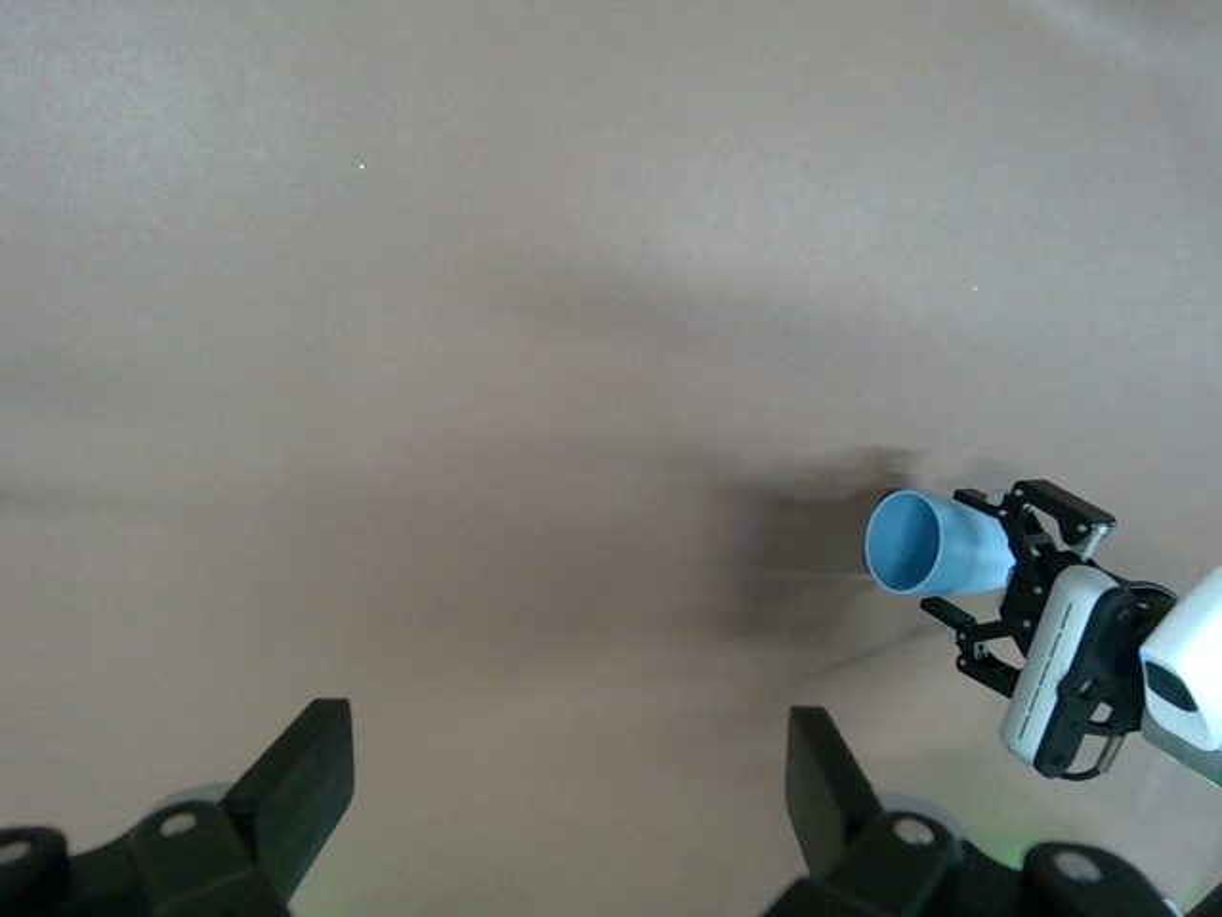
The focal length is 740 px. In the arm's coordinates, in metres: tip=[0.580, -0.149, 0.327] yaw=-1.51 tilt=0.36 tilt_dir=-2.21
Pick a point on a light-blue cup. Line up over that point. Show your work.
Light-blue cup: pixel (930, 545)
Where the gripper would land: (452, 409)
Gap right in the picture ≈ 0.326 m
Gap up in the picture ≈ -0.114 m
Picture right, in the arm's axes = (cos(yaw), sin(yaw)) = (cos(-1.51), sin(-1.51)) = (0.061, -0.998)
Picture up, in the arm's axes = (-sin(yaw), cos(yaw)) = (0.998, 0.061)
Move = gap right × picture right + gap up × picture up = 0.326 × (0.061, -0.998) + (-0.114) × (0.998, 0.061) = (-0.094, -0.332) m
Target = tip + move = (0.580, -0.149) + (-0.094, -0.332) = (0.486, -0.481) m
Distance to move = √((-0.094)² + (-0.332)²) = 0.345 m
Lined up before the move (within 0.02 m)? 0.345 ≥ 0.02, so no
